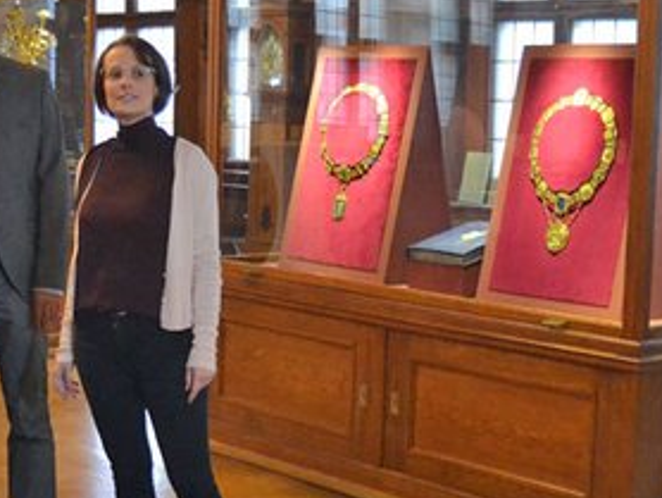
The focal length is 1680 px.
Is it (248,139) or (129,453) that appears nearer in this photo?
(129,453)

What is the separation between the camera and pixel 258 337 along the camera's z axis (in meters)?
6.45

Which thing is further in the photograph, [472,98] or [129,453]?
[472,98]

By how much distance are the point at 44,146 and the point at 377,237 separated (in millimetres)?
1722

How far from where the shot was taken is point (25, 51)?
8.71 metres

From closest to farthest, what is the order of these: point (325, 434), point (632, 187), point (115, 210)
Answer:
point (115, 210) → point (632, 187) → point (325, 434)

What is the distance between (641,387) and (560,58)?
3.67ft

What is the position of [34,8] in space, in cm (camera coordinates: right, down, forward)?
(-156, -126, 879)

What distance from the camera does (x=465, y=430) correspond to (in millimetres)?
5618

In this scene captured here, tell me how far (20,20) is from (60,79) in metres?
0.39

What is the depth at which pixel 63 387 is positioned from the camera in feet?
14.0

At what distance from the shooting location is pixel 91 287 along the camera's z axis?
13.5 ft

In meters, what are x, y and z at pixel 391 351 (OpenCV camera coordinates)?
(0.21, 0.36, 5.88)

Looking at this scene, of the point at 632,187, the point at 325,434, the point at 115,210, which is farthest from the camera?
the point at 325,434

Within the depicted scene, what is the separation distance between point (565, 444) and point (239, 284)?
170 centimetres

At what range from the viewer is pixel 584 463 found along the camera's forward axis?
5227mm

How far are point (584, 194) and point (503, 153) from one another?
439 millimetres

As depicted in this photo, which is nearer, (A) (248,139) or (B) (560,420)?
(B) (560,420)

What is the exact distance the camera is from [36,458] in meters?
4.75

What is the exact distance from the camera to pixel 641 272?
5.11m

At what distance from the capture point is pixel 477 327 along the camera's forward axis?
5542mm

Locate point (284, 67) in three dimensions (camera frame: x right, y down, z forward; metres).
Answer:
(-0.18, -0.70, 6.58)

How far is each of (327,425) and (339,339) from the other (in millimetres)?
330
